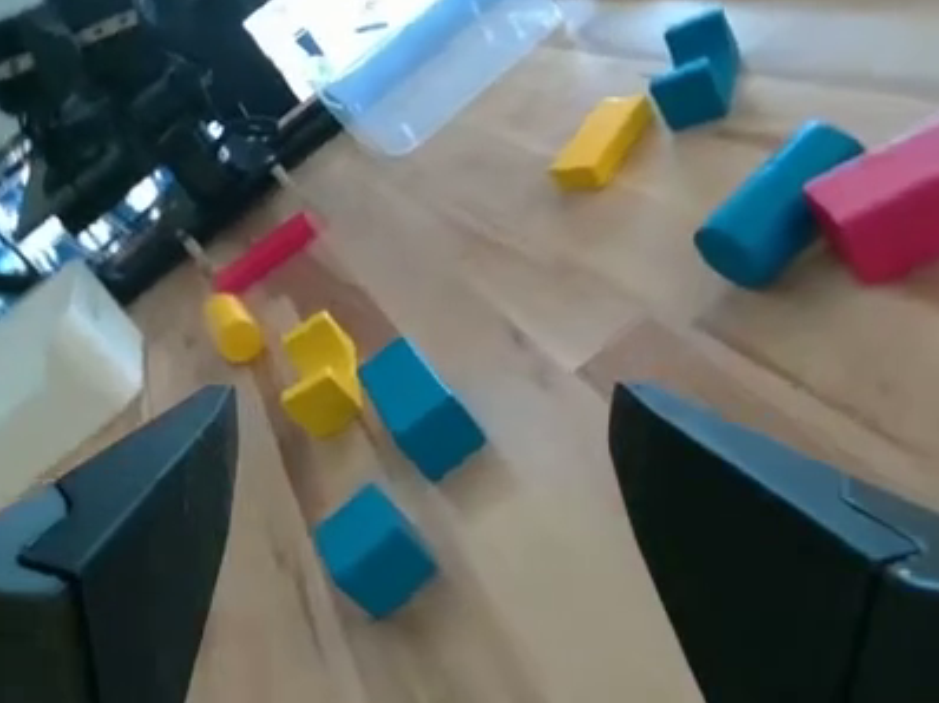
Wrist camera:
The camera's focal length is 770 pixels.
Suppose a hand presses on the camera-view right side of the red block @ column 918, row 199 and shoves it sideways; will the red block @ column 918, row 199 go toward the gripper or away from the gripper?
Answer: toward the gripper
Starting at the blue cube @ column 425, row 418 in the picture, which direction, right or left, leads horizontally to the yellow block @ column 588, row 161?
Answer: right
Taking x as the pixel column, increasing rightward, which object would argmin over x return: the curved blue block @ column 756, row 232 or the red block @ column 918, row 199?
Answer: the curved blue block
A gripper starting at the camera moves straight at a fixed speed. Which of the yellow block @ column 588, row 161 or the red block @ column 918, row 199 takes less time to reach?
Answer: the red block
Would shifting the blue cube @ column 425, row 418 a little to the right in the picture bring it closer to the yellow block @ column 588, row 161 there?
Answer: yes
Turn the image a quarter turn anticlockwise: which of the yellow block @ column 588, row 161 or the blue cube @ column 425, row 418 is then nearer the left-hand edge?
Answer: the yellow block
